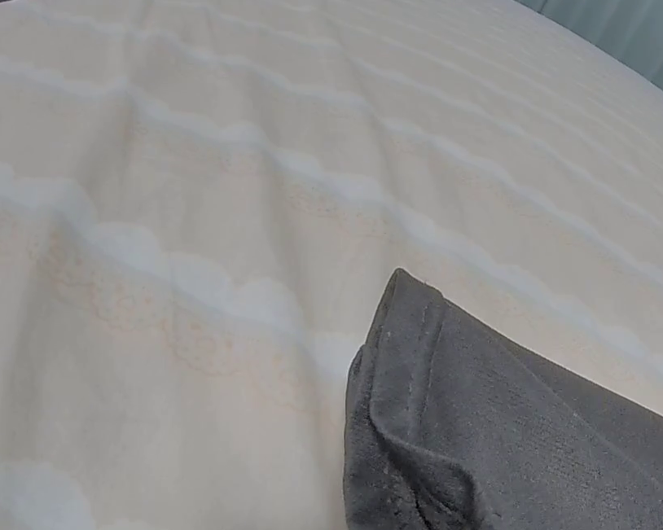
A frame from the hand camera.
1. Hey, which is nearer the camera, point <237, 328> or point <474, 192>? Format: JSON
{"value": "point <237, 328>"}
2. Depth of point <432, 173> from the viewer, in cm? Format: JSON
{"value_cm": 21.1}
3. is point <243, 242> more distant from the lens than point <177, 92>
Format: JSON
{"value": false}
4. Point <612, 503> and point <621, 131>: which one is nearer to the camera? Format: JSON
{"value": "point <612, 503>"}
